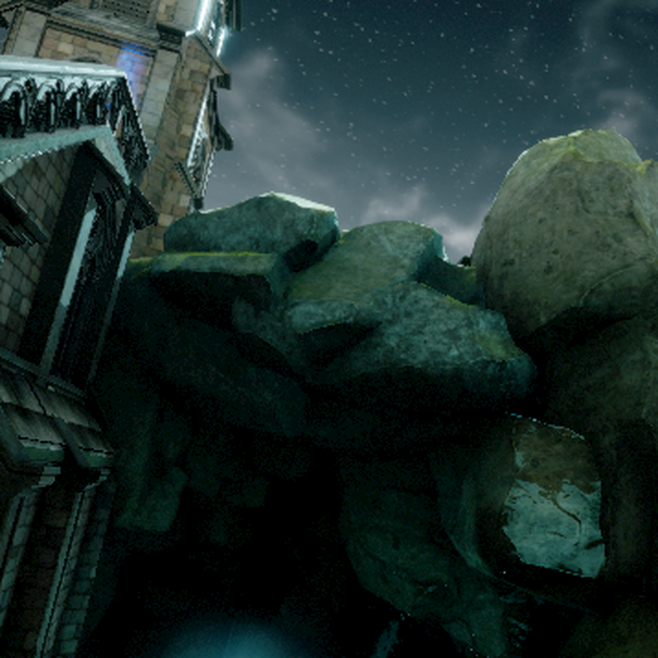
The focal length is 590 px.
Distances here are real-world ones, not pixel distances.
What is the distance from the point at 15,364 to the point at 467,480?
903cm

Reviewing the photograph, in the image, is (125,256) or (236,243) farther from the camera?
(125,256)

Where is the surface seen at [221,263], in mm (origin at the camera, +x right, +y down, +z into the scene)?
(-2279, -1361, 13117)

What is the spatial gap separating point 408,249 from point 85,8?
52.1 feet

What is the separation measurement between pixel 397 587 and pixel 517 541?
6050mm

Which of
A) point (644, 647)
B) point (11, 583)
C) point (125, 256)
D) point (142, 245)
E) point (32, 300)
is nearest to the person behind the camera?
point (644, 647)

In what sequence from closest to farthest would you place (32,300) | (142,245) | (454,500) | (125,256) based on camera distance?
1. (32,300)
2. (454,500)
3. (125,256)
4. (142,245)

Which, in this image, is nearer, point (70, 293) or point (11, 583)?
point (11, 583)

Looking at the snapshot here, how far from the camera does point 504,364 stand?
11.2 m

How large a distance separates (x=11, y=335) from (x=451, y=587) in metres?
11.1

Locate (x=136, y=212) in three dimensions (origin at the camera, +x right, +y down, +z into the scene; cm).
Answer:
(-468, -282, 1520)

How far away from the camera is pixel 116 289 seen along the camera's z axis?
15033 mm

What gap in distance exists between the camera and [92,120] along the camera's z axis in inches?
491

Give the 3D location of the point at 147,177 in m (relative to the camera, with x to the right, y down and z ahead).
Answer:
(-5.70, -4.76, 19.72)

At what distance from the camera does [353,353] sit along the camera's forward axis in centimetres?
1256

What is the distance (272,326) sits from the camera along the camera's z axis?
12.7m

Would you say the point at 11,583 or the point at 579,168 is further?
the point at 579,168

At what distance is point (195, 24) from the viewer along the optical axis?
22050 millimetres

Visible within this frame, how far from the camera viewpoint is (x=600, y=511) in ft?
32.6

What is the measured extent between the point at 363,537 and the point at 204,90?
15873 millimetres

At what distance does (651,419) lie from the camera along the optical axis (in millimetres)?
9699

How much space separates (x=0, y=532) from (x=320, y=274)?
7.76 metres

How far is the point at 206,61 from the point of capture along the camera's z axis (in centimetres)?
2176
